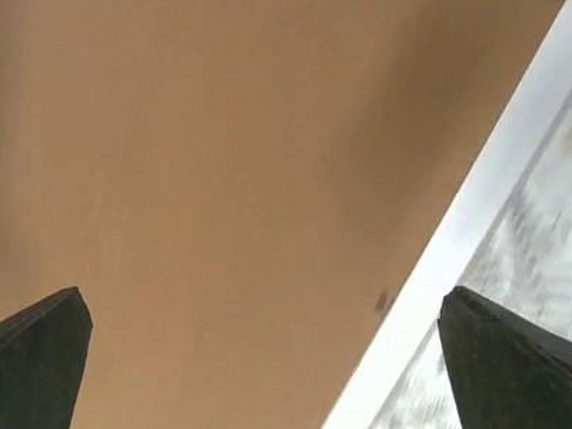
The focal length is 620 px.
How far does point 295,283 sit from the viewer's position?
0.29m

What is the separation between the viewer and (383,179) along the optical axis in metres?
0.27

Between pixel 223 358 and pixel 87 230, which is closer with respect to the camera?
pixel 223 358

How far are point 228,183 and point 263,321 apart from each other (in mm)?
69

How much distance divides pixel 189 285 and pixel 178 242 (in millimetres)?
23

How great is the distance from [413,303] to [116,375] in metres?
0.18

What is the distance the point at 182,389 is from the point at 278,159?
13.7cm

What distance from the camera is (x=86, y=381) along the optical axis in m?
0.36

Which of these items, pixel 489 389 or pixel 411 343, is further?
pixel 411 343

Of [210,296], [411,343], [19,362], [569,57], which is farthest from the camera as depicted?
[210,296]

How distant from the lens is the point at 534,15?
0.23m

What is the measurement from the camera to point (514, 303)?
0.865 ft

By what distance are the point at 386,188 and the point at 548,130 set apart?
68 millimetres

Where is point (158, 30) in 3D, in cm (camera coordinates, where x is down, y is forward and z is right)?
(-9.3, 31.2, -6.5)

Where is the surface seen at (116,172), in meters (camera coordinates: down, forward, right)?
(-0.023, 0.335, -0.093)

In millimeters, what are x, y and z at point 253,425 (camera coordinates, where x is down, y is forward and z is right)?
(107, 310, -16)

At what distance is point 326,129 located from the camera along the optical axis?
0.903ft

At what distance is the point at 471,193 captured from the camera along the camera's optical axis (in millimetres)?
267

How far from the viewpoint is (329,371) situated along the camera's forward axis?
28.8cm

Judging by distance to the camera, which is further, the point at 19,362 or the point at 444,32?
the point at 444,32

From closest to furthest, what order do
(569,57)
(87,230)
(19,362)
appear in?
(19,362) < (569,57) < (87,230)

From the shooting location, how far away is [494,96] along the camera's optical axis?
0.24 metres

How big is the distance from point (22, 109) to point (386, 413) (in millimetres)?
271
